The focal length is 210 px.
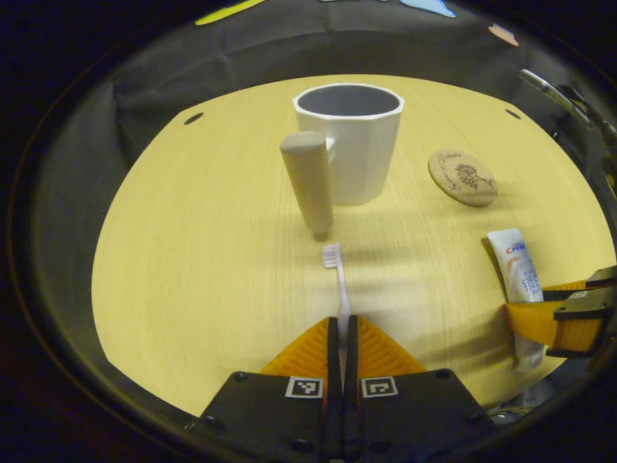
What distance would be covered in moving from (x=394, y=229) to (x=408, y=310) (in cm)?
8.4

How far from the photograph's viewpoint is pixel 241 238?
201mm

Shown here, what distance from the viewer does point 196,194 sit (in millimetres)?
246

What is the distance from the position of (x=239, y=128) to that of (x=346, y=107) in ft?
0.763

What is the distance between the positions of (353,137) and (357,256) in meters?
0.110

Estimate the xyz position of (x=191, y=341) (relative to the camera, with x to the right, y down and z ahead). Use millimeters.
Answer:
(-129, 127, 158)

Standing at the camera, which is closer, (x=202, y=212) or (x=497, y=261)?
(x=497, y=261)

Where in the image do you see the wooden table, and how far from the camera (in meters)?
(195,257), 0.201 meters

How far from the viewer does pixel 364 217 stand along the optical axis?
0.617ft

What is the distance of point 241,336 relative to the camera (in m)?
0.155

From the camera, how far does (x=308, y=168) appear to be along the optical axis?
9.8cm

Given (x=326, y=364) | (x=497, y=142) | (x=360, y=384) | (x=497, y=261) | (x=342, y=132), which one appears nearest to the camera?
(x=360, y=384)

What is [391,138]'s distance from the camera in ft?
0.424

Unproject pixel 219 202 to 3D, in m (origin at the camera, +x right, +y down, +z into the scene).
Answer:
(-0.109, -0.039, 0.230)

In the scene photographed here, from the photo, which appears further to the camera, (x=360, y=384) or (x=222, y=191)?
(x=222, y=191)

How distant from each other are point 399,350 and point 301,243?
0.131 meters

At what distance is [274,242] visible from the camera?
192 millimetres

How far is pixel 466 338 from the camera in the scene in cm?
11.4
